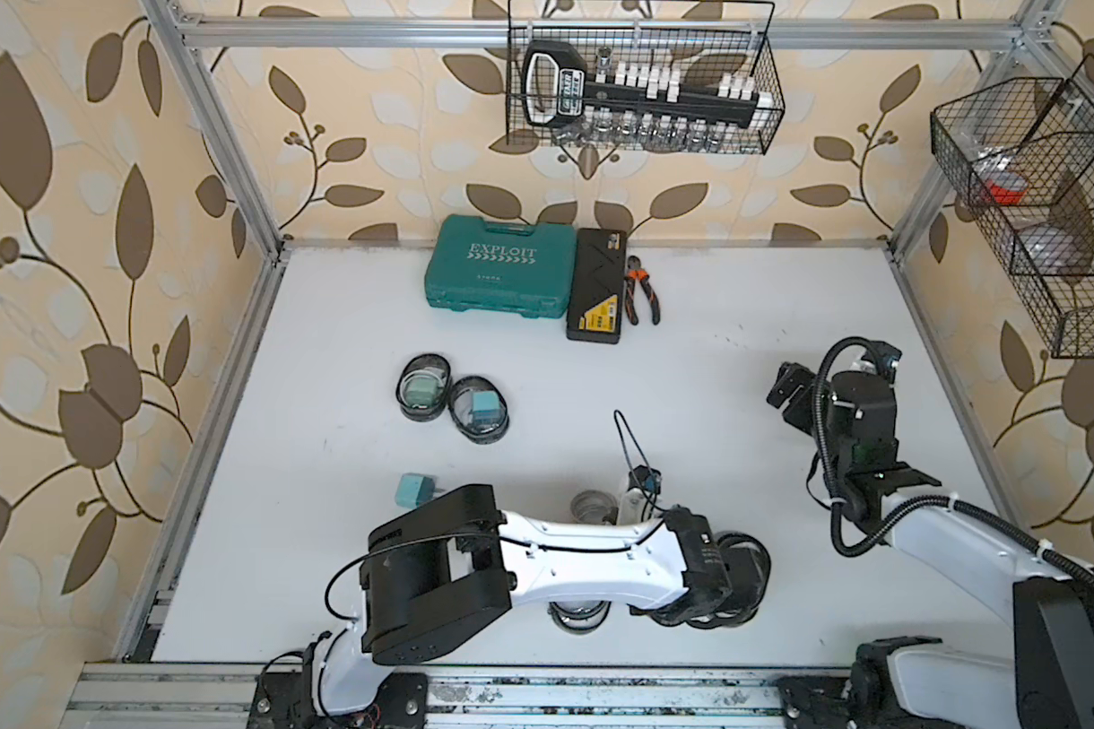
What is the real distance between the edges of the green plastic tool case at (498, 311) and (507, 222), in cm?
19.6
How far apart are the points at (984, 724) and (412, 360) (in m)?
0.792
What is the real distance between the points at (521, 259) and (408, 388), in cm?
29.6
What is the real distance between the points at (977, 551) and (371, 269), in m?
0.992
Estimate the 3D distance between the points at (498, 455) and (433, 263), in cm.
36.6
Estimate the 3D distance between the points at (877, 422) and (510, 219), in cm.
74.1
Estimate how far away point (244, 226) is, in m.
1.202
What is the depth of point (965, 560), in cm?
53.2
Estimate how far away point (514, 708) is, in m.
0.771
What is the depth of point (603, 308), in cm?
110.8
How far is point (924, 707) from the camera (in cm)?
60.9
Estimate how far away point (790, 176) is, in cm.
114.6
